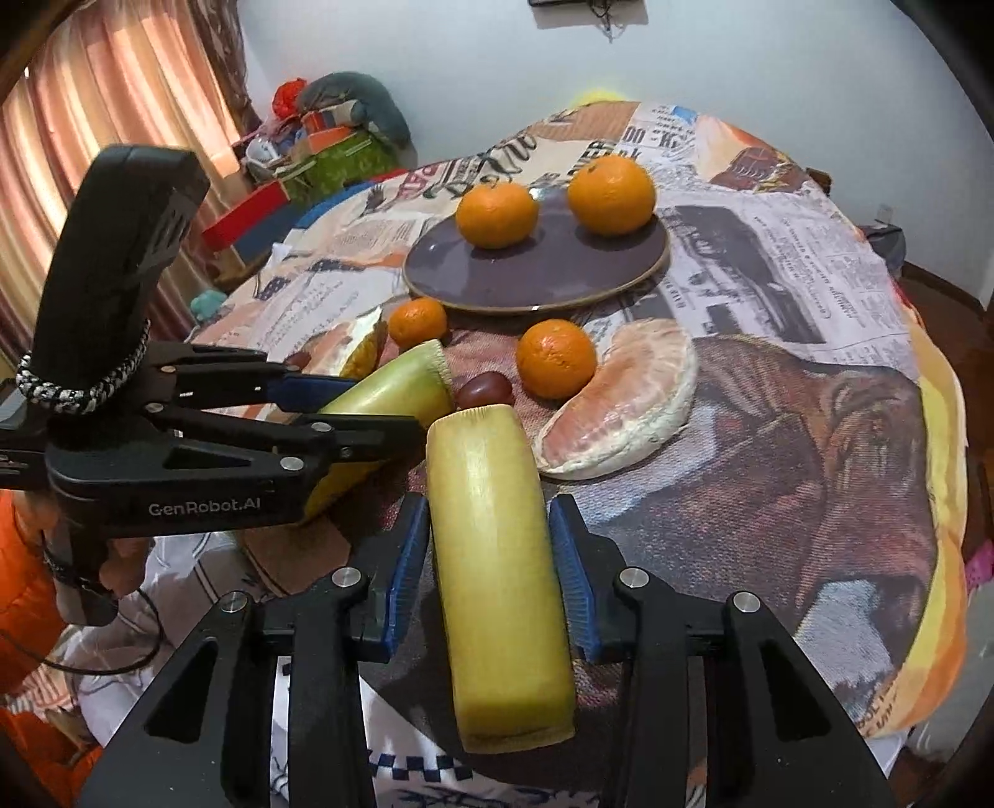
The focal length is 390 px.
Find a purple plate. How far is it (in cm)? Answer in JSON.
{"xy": [564, 268], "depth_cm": 24.6}
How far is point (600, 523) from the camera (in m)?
0.131
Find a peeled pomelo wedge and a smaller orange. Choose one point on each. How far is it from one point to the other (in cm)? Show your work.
Peeled pomelo wedge: pixel (637, 402), depth ≈ 14.2 cm
Smaller orange: pixel (557, 355), depth ≈ 16.1 cm
Gap in the image plane ≈ 3.5 cm
Depth gap = 16.1 − 14.2 = 1.9 cm
Straight-line distance = √(gap in the image plane² + depth gap²) = √(3.5² + 1.9²) = 4.0 cm
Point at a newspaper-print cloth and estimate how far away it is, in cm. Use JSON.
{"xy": [812, 481], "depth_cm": 12.5}
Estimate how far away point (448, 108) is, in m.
1.275
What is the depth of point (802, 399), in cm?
14.8
